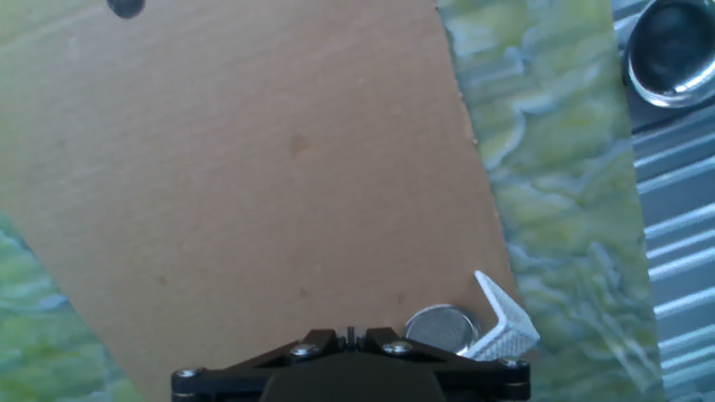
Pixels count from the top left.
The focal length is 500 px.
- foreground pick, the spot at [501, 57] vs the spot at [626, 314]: The spot at [501, 57].
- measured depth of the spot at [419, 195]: 32.6 centimeters.
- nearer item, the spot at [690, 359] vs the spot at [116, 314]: The spot at [116, 314].
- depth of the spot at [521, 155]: 32.7 centimeters.
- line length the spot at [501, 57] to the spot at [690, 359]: 31.2 centimeters.
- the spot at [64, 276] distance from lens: 33.3 centimeters.
